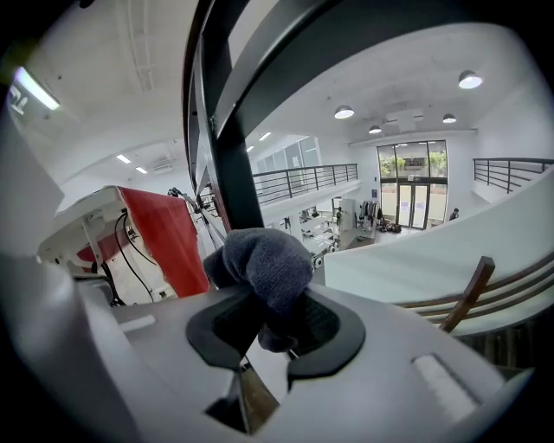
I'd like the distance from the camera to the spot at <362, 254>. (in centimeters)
approx. 163.4 cm
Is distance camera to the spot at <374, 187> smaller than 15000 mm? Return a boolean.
true
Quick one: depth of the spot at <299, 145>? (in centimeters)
approx. 556.7 cm
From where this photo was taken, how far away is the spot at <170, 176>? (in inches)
approx. 226.2 in
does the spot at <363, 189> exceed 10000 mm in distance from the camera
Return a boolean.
false
